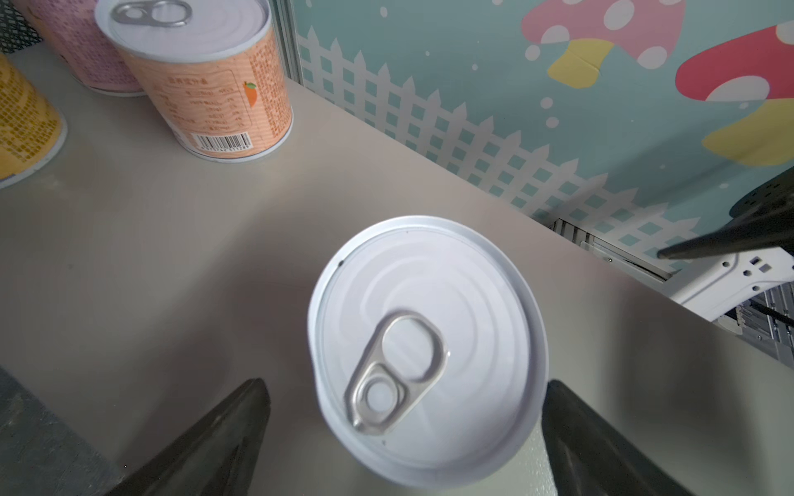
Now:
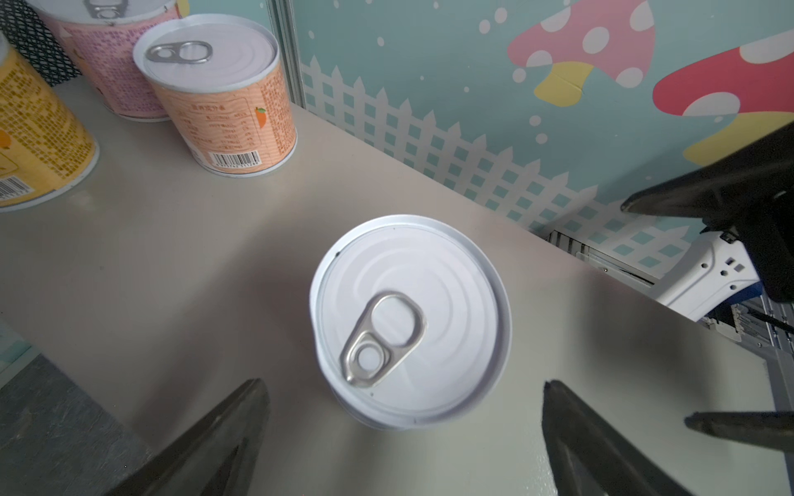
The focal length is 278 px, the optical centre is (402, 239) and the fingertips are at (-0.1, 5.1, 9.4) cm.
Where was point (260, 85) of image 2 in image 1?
[248, 55]
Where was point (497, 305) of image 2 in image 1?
[528, 327]
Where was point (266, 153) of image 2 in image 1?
[257, 135]
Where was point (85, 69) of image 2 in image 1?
[44, 32]
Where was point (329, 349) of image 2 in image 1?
[332, 386]
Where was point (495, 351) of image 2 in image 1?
[528, 385]
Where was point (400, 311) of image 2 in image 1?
[416, 335]
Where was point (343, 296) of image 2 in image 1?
[348, 317]
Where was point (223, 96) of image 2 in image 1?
[204, 67]
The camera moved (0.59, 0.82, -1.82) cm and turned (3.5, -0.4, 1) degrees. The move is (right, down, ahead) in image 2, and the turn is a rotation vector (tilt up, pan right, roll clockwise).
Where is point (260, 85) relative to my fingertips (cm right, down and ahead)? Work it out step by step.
In image 1: (248, 55)
Lens distortion: small
With the camera's turn undone = (248, 55) rotated by (-3.5, 0.4, -1) degrees = (253, 82)
Shift in x = 253 − 260 = -7 px, too small to triangulate
Depth by eye ≈ 16.0 cm
Right of the camera ≈ -8.2 cm
Down from the camera ≈ -8.3 cm
Offset = (right, down, depth) − fingertips = (-8.2, -8.3, 16.0) − (-0.1, 5.1, 9.4) = (-8.1, -13.4, 6.6) cm
Between the fingers? no
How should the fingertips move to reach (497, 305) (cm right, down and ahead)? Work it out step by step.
In image 1: (528, 327)
Lens distortion: small
With the camera's turn undone = (528, 327) rotated by (-3.5, 0.4, -1) degrees = (535, 344)
Shift in y = 344 − 305 = 39 px
Pixels from centre = 344 − 239 = 105 px
Depth = (focal length × move down − pixels from centre × move ahead) ÷ shift = (278 × 0.82 − 105 × (-1.82)) ÷ 39 = (227.96 − (-191.1)) ÷ 39 = 419.06 ÷ 39 = 10.7 cm
Right of the camera = (x − centre x) × depth ÷ focal length = (497 − 402) × 10.7 ÷ 278 = 3.7 cm
Down from the camera = (y − centre y) × depth ÷ focal length = (305 − 239) × 10.7 ÷ 278 = 2.5 cm
Offset = (right, down, depth) − fingertips = (3.7, 2.5, 10.7) − (-0.1, 5.1, 9.4) = (3.8, -2.6, 1.3) cm
Between the fingers? no
